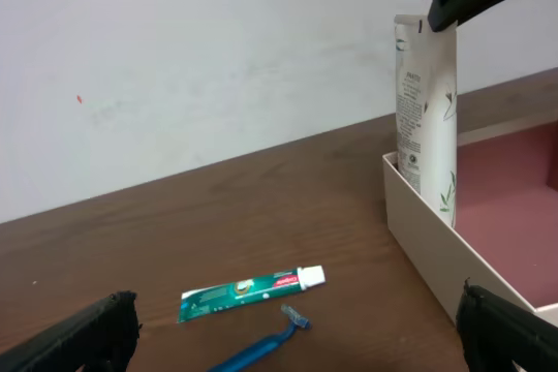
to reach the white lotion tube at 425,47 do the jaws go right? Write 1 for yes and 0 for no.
1

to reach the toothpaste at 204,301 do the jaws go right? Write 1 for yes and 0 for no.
0

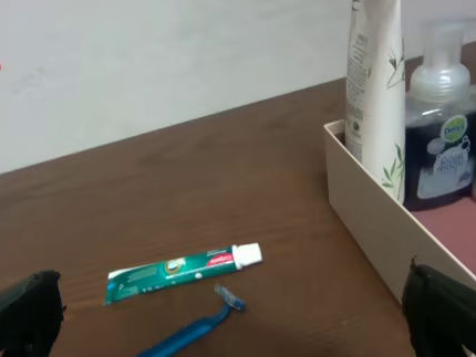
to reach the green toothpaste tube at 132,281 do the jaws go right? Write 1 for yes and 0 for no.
0

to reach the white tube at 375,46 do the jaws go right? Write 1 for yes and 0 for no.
1

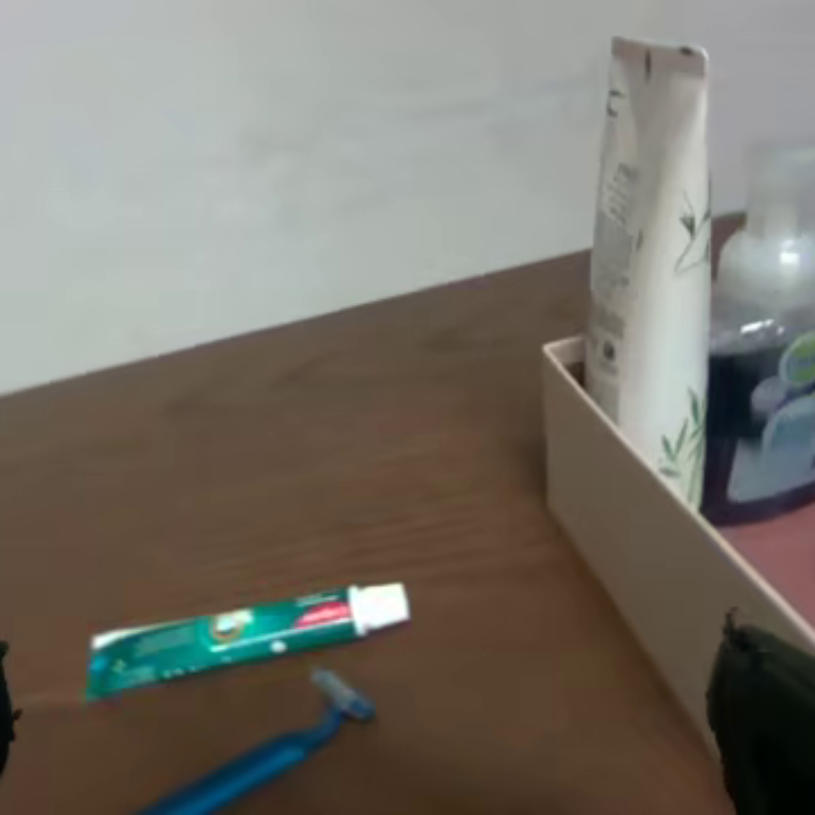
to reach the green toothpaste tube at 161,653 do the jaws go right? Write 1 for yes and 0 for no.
0

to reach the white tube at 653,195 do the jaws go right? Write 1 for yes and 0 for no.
1

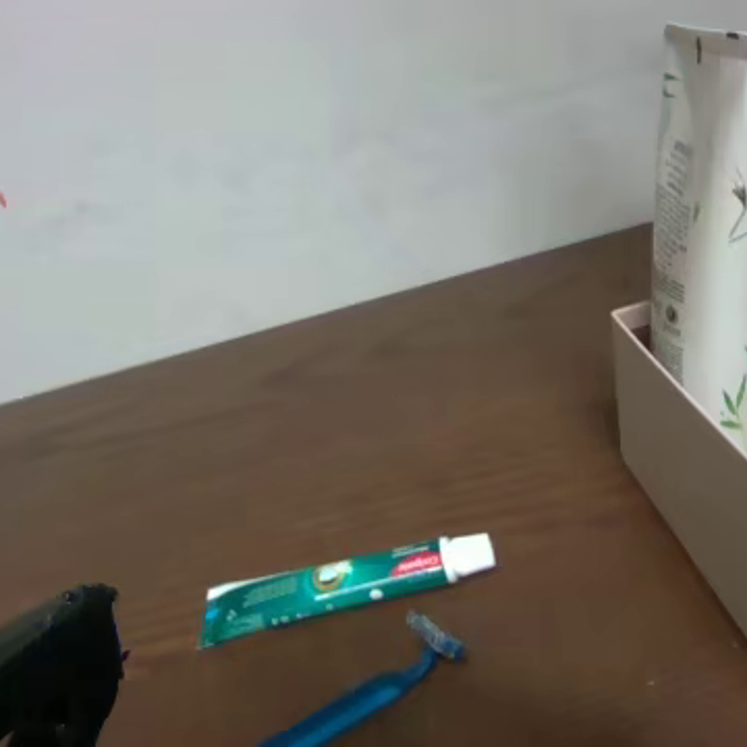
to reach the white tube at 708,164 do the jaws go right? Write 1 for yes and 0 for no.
1

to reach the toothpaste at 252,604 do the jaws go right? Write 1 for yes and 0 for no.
0

